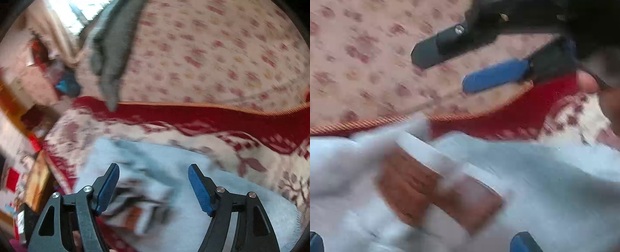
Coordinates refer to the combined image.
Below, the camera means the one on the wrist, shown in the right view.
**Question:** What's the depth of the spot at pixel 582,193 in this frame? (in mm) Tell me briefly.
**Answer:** The camera sees the spot at pixel 582,193 at a depth of 247 millimetres.

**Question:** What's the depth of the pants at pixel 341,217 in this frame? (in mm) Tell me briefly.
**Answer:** The camera sees the pants at pixel 341,217 at a depth of 165 millimetres.

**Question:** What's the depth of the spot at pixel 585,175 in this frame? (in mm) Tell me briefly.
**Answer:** The camera sees the spot at pixel 585,175 at a depth of 264 millimetres.

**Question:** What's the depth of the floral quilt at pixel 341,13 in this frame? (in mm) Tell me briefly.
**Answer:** The camera sees the floral quilt at pixel 341,13 at a depth of 478 millimetres.

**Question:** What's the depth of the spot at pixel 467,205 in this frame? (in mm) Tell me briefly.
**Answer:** The camera sees the spot at pixel 467,205 at a depth of 178 millimetres.

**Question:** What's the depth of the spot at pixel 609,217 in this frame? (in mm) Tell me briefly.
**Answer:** The camera sees the spot at pixel 609,217 at a depth of 222 millimetres.

